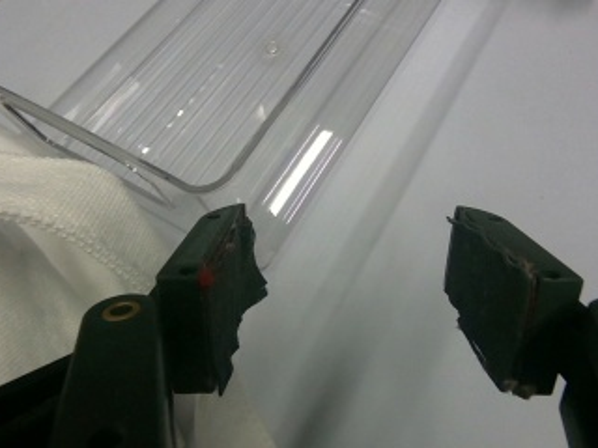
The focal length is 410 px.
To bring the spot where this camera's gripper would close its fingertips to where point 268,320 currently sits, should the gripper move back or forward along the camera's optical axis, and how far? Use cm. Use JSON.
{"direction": "forward", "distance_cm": 7.3}

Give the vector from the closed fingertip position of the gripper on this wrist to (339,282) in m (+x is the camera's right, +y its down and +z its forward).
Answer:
(0.005, 0.020, 0.075)

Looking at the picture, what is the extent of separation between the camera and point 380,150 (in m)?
0.217

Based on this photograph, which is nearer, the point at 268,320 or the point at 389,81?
the point at 268,320

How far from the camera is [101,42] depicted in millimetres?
285

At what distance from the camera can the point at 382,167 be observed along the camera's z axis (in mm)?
212

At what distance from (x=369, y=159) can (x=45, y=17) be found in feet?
0.886

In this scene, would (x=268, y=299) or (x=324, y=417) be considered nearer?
(x=324, y=417)

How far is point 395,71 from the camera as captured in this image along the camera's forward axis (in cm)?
23.9

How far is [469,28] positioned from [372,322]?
0.192 m

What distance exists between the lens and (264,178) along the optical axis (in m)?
0.219

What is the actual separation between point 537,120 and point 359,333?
14.9 centimetres

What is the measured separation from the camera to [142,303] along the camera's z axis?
0.226 feet

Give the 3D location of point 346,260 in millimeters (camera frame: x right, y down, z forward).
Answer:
(23, 17, 193)

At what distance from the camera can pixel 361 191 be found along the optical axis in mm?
208

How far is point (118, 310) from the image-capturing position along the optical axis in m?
0.069

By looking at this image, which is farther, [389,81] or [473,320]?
[389,81]

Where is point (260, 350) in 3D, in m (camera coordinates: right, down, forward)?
(-0.017, 0.056, 0.180)

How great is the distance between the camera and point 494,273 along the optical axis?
0.079 metres

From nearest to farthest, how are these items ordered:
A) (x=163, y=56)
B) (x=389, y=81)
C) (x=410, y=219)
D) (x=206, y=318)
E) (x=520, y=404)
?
(x=206, y=318), (x=520, y=404), (x=410, y=219), (x=389, y=81), (x=163, y=56)

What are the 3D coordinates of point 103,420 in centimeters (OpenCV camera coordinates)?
(-2.3, 2.3, 4.8)

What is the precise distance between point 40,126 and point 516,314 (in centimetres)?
28.2

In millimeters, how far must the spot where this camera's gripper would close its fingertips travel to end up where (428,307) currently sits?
84

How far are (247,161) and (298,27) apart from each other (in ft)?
0.349

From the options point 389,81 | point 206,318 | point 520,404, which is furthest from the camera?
point 389,81

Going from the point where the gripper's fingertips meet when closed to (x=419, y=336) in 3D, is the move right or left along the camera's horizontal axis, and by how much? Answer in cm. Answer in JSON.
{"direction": "right", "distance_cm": 3.9}

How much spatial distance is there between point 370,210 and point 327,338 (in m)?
0.067
